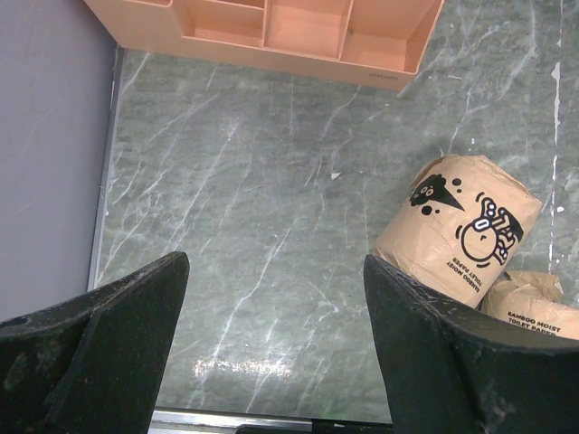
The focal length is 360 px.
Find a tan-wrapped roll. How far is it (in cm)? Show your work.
Pixel: (467, 216)
Edge pixels: (411, 194), (511, 257)
Apparent size = sqrt((511 - 411)^2 + (257 - 194)^2) = 118 px
Actual size: about 10.3 cm
Depth = focal length * actual size / apparent size = 360 * 10.3 / 118 = 31.4 cm
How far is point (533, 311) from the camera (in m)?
0.314
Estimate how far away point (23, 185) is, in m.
0.290
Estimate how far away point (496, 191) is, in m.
0.304
